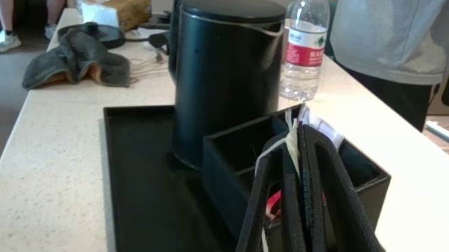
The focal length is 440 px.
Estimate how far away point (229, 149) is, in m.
0.494
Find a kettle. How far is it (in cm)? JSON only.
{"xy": [225, 25], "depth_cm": 44.5}
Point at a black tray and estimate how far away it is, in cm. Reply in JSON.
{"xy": [175, 240], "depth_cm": 41.7}
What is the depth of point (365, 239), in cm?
8.7
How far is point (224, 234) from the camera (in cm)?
43.2
